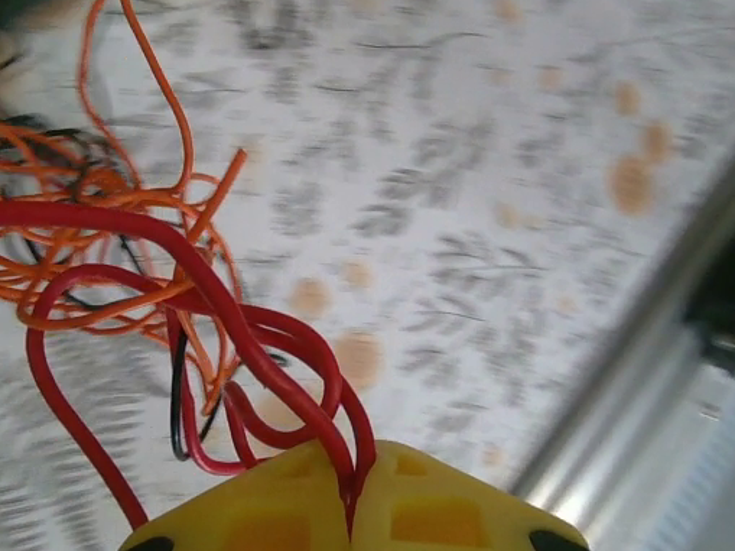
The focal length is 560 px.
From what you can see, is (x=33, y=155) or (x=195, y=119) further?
(x=195, y=119)

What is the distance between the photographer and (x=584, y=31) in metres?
0.346

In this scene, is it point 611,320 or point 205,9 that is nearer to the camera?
point 205,9

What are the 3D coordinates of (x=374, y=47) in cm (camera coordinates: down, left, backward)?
(-11.2, -0.3, -27.4)

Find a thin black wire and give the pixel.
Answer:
(178, 402)

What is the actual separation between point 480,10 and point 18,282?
263 millimetres

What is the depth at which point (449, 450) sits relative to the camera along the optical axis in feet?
0.960

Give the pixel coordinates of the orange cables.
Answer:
(46, 193)

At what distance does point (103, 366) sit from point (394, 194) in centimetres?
15.3

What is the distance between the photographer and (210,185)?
0.234m

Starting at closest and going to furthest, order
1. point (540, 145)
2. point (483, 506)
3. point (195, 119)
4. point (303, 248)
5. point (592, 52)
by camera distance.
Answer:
point (483, 506), point (195, 119), point (303, 248), point (540, 145), point (592, 52)

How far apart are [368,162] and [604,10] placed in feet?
0.666

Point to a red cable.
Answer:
[178, 245]

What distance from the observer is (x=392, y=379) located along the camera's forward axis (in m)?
0.276

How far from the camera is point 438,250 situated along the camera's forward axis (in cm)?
29.1

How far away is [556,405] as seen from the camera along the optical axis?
0.330 metres

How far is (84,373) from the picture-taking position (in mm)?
210

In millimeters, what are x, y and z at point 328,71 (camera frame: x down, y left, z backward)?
(-96, 19, -262)

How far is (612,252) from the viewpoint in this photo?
35.4 centimetres

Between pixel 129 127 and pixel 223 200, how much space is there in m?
0.047
